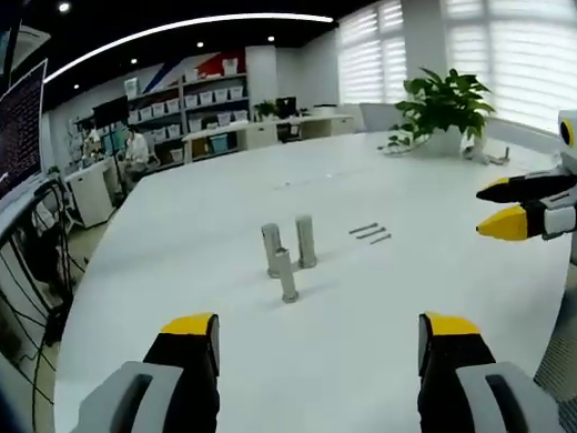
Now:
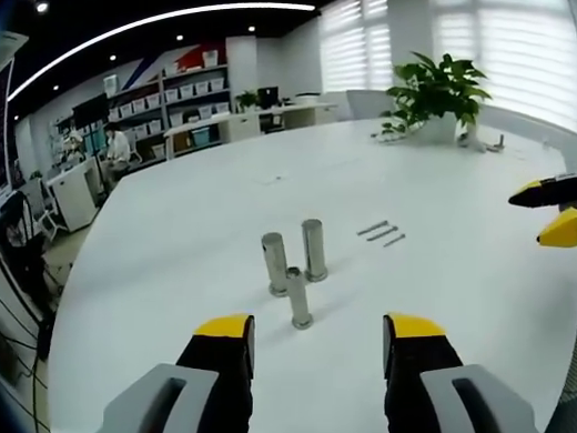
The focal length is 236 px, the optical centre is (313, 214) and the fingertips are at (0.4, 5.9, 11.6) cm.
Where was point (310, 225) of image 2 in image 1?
[301, 220]
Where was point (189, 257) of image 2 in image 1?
[200, 246]
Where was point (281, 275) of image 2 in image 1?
[276, 259]
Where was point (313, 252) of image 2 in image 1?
[305, 243]
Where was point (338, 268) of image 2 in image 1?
[327, 258]
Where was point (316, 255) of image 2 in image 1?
[307, 246]
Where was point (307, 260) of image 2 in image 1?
[300, 250]
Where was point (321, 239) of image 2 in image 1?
[311, 232]
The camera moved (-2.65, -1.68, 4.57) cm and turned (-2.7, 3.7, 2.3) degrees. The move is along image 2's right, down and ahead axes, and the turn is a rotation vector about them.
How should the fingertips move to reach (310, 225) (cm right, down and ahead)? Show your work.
Match in image 1: (301, 220)
Lens distortion: small
Corrected for the turn = (301, 220) rotated by (2.7, -3.7, -2.3) degrees = (286, 210)
Disparity in x = 286 - 310 = -24 px
Pixels from centre = 286 - 313 = -27 px
Depth = (focal length * move right - pixels from centre * move ahead) / disparity = (236 * (-2.65) - (-27) * 4.57) / (-24) = (-625.4 - (-123.39)) / (-24) = -502.01 / (-24) = 20.9 cm
Right of the camera = (x - centre x) * depth / focal length = (310 - 313) * 20.9 / 236 = -0.3 cm
Down from the camera = (y - centre y) * depth / focal length = (225 - 214) * 20.9 / 236 = 1.0 cm
From the fingertips = (right, down, depth) - fingertips = (-0.3, 1.0, 20.9) - (0.4, 5.9, 11.6) = (-0.7, -4.9, 9.3) cm
If I closed now, would that point be between the fingertips? no
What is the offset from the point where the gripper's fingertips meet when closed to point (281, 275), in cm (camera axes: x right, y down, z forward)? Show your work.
Match in image 1: (276, 259)
Lens distortion: small
Corrected for the turn = (276, 259) rotated by (2.7, -3.7, -2.3) degrees = (262, 250)
Disparity in y = 250 - 275 = -25 px
Pixels from centre = 250 - 214 = 36 px
Depth = (focal length * move down - pixels from centre * move ahead) / disparity = (236 * (-1.68) - 36 * 4.57) / (-25) = (-396.48 - 164.52) / (-25) = -561 / (-25) = 22.4 cm
Right of the camera: about -3.1 cm
Down from the camera: about 6.0 cm
From the fingertips = (right, down, depth) - fingertips = (-3.1, 6.0, 22.4) - (0.4, 5.9, 11.6) = (-3.5, 0.1, 10.8) cm
If I closed now, would that point be between the fingertips? no
